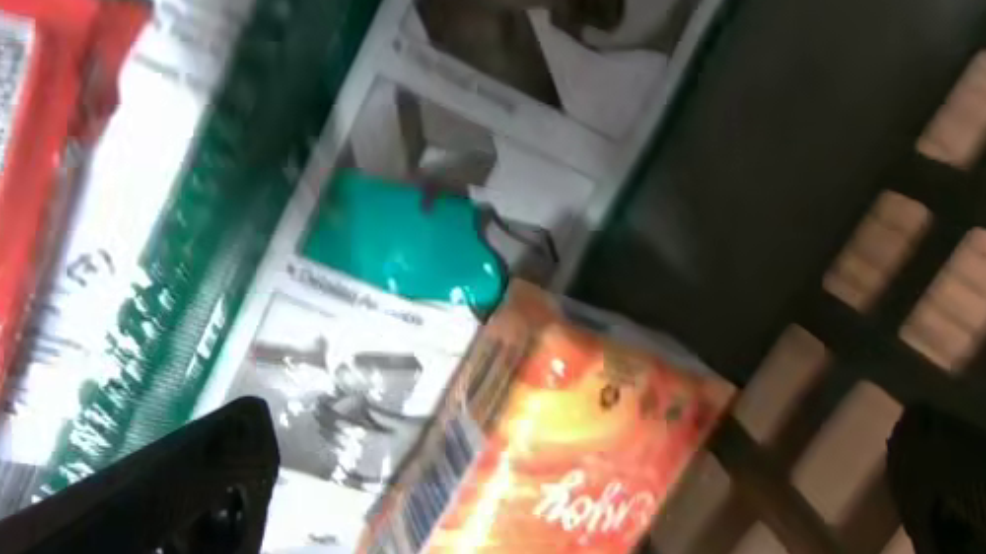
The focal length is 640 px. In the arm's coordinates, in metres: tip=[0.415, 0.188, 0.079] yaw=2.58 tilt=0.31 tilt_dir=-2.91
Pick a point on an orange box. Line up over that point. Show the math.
Orange box: pixel (570, 440)
Spot straight below the gripper: (542, 358)
Gap right in the picture ≈ 0.006 m
Gap up in the picture ≈ -0.019 m
Picture right, in the arm's axes = (cos(yaw), sin(yaw)) = (cos(2.58), sin(2.58)) = (-0.846, 0.533)
Picture up, in the arm's axes = (-sin(yaw), cos(yaw)) = (-0.533, -0.846)
Move = gap right × picture right + gap up × picture up = 0.006 × (-0.846, 0.533) + (-0.019) × (-0.533, -0.846) = (0.005, 0.019) m
Target = tip + move = (0.415, 0.188) + (0.005, 0.019) = (0.420, 0.207) m
Distance to move = √(0.005² + 0.019²) = 0.01965 m
Lined up before the move (within 0.02 m)? 0.01965 < 0.02, so yes
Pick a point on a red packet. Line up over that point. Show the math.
Red packet: pixel (20, 190)
Spot straight below the gripper: (542, 358)
Gap right in the picture ≈ -0.085 m
Gap up in the picture ≈ 0.032 m
Picture right, in the arm's axes = (cos(yaw), sin(yaw)) = (cos(2.58), sin(2.58)) = (-0.846, 0.533)
Picture up, in the arm's axes = (-sin(yaw), cos(yaw)) = (-0.533, -0.846)
Move = gap right × picture right + gap up × picture up = -0.085 × (-0.846, 0.533) + 0.032 × (-0.533, -0.846) = (0.055, -0.072) m
Target = tip + move = (0.415, 0.188) + (0.055, -0.072) = (0.470, 0.116) m
Distance to move = √(0.055² + (-0.072)²) = 0.091 m
Lined up before the move (within 0.02 m)? 0.091 ≥ 0.02, so no
